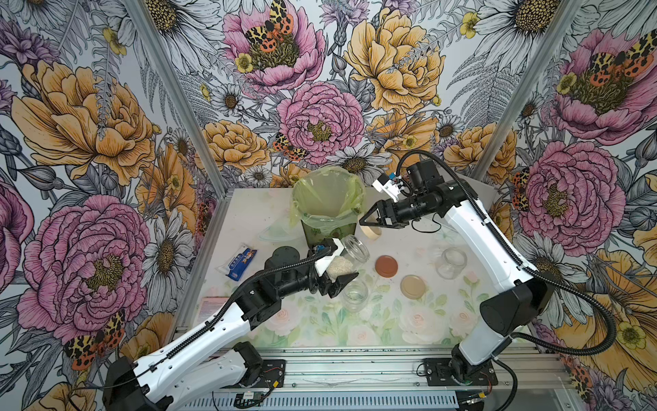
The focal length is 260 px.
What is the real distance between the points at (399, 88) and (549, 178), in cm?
56.4
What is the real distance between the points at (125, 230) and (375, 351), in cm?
80.3
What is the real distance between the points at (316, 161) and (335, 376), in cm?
81.4
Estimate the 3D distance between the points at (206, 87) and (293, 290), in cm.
78.2
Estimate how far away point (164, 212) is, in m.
0.857
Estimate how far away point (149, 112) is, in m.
0.792
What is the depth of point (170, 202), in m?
0.887
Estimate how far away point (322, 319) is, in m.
0.858
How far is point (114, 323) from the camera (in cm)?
66.3
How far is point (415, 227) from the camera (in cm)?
66.0
